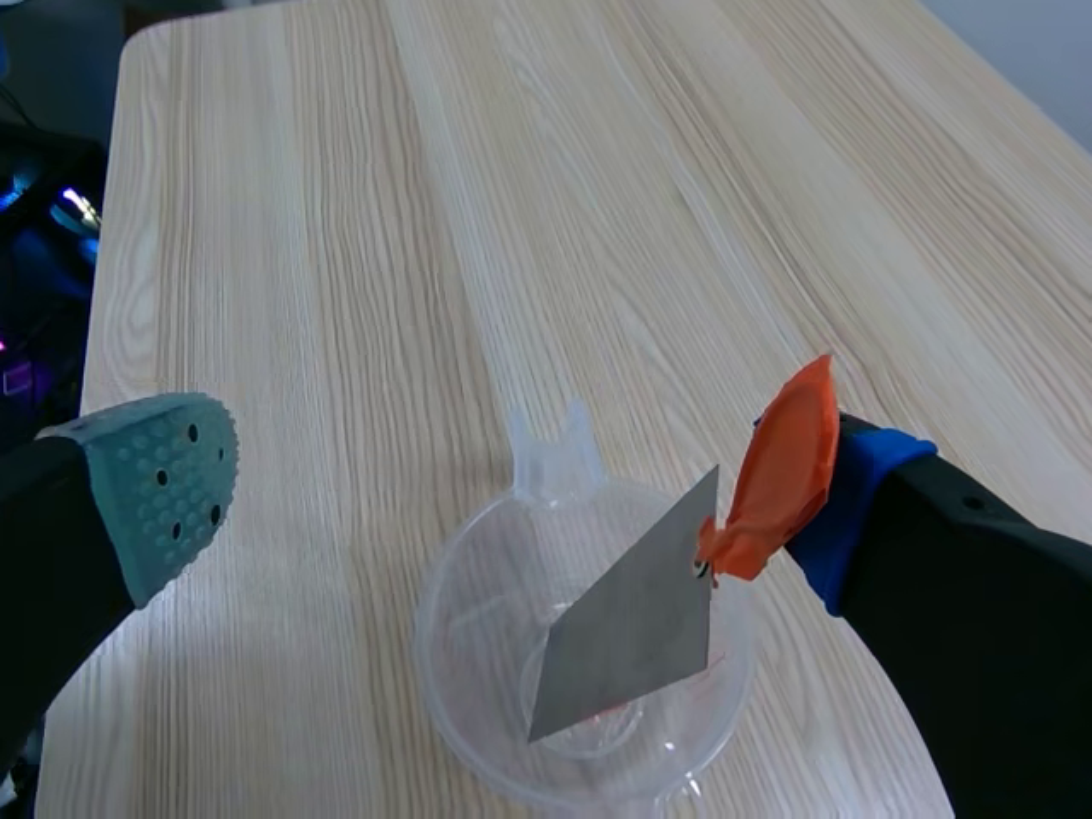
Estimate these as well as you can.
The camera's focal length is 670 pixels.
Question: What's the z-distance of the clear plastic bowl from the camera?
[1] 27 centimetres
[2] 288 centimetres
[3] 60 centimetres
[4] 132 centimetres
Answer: [1] 27 centimetres

